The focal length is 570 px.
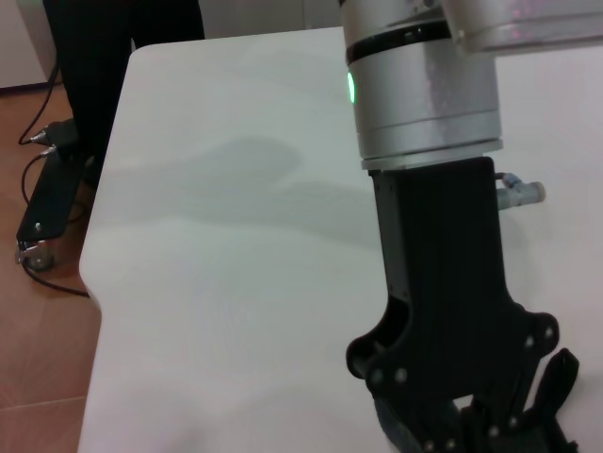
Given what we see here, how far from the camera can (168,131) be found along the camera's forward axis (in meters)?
0.55

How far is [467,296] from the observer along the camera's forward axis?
0.791 feet

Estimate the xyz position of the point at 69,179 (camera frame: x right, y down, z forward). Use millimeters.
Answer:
(-627, -127, 1512)

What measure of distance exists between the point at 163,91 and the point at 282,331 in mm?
349

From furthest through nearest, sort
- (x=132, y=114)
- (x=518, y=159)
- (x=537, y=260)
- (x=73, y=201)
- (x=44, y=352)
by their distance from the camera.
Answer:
(x=73, y=201), (x=44, y=352), (x=132, y=114), (x=518, y=159), (x=537, y=260)

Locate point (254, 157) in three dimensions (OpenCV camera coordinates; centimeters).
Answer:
(-4.9, -6.5, 52.1)

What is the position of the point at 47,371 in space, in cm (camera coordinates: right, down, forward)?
(-54.5, 30.0, 120.7)

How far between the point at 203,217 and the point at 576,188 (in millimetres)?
308

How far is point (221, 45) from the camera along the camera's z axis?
691mm

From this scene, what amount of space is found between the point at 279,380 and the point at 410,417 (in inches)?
4.87

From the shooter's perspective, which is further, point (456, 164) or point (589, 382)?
point (589, 382)

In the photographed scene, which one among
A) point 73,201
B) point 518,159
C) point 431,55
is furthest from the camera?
point 73,201

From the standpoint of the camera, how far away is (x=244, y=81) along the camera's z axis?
625 millimetres

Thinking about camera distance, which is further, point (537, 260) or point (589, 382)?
point (537, 260)

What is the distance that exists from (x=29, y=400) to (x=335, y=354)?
1019 millimetres

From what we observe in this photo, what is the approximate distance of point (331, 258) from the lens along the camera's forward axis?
42.3cm

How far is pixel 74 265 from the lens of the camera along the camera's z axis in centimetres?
142.5

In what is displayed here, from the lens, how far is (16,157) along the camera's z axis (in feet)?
5.82

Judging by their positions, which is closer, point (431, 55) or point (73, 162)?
point (431, 55)

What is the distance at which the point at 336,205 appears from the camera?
0.47 metres

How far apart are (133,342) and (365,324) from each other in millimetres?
151

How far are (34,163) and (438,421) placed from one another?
5.726 feet

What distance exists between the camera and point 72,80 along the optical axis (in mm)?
1295
